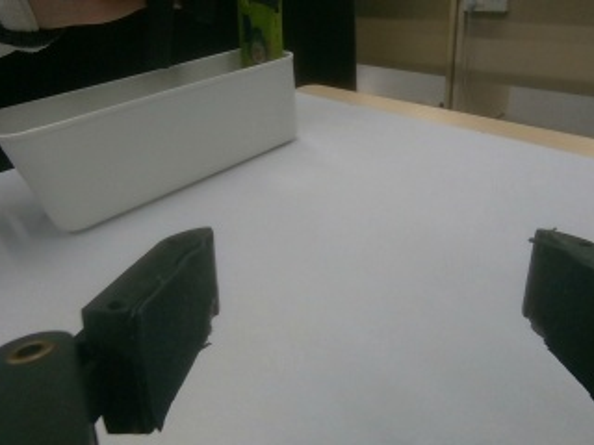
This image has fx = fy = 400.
> Which of these two is further from the camera: point (86, 136), point (375, 397)?
Point (86, 136)
> How do point (320, 110) and point (451, 149) compare, which is closer to the camera?
Point (451, 149)
> What is the depth value of point (539, 19)?
1379 mm
> Estimate the depth separation of point (587, 110) relative to point (116, 108).
1208 mm
